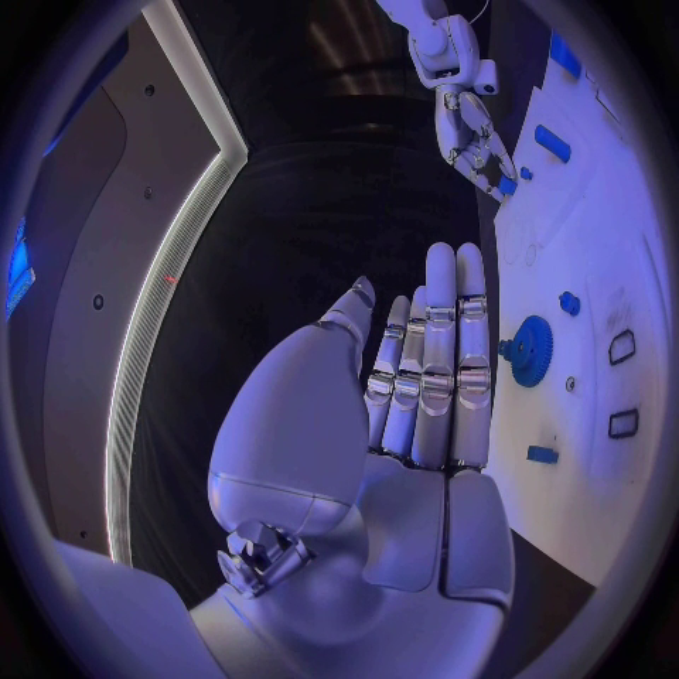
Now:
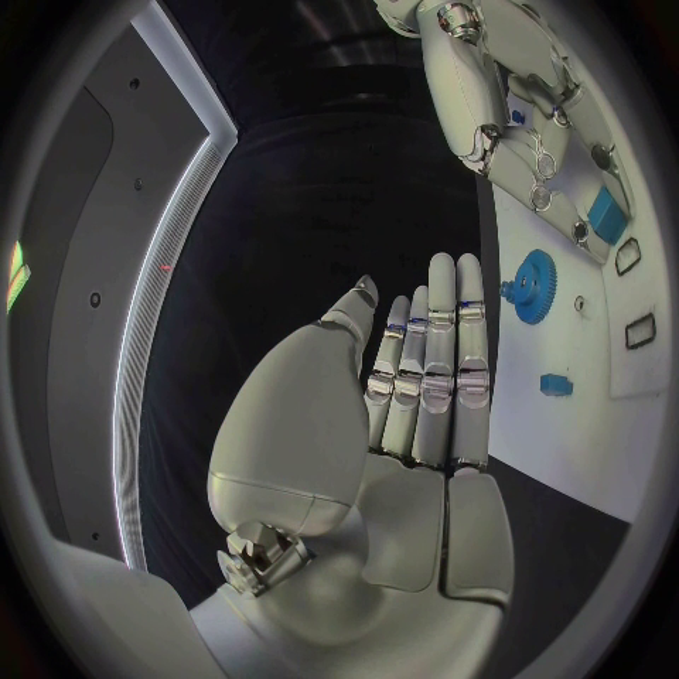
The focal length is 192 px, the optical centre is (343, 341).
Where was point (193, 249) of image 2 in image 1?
[198, 263]
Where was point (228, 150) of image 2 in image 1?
[238, 168]
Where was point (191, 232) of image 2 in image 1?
[197, 245]
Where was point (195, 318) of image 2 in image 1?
[197, 333]
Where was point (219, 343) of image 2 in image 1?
[220, 361]
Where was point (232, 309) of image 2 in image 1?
[234, 329]
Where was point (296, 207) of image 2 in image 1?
[302, 233]
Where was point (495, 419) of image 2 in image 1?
[486, 471]
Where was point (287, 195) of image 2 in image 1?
[294, 220]
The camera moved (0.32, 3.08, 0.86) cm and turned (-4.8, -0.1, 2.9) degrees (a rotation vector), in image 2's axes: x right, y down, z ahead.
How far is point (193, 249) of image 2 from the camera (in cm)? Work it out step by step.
In image 1: (198, 263)
Lens distortion: too large to triangulate
Estimated depth: about 93.8 cm
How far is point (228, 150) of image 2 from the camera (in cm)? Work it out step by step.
In image 1: (238, 168)
Lens distortion: too large to triangulate
Estimated depth: about 103.2 cm
